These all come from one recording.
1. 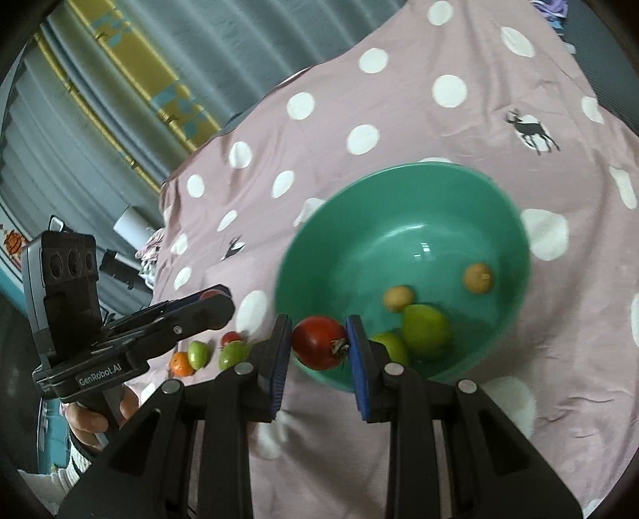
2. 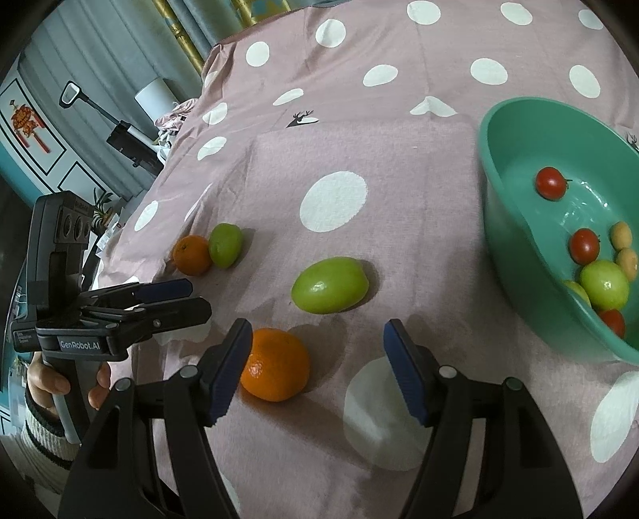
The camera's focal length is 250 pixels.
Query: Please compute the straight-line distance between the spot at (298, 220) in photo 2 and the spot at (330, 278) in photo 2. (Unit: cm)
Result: 10.3
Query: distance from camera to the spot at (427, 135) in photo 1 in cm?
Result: 35.6
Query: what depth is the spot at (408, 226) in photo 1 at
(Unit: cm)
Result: 25.8
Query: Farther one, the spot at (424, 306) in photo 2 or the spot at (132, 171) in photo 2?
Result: spot at (132, 171) in photo 2
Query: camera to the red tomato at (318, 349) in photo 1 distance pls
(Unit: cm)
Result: 10.6
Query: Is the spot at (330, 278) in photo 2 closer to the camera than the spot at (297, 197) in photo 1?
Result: yes
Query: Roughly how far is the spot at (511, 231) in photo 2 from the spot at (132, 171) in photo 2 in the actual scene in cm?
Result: 236.8
